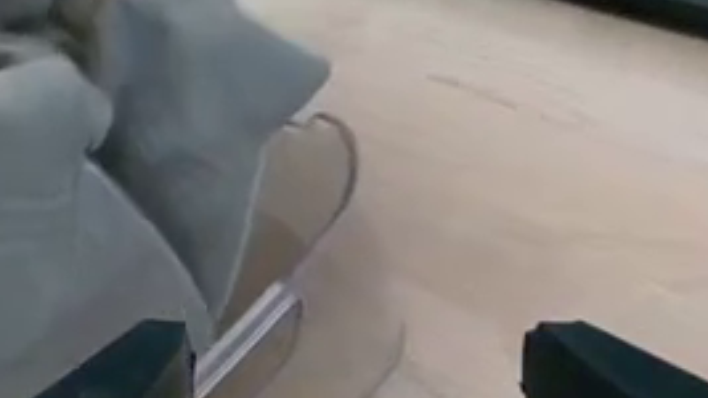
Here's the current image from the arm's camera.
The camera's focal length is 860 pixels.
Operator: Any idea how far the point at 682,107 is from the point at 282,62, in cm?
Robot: 17.8 cm.
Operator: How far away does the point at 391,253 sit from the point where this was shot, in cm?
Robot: 36.1 cm.
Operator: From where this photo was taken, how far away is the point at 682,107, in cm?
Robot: 36.1 cm.
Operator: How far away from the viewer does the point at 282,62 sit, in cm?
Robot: 27.6 cm.
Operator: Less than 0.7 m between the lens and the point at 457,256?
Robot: Yes.
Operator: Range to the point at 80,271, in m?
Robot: 0.240 m.
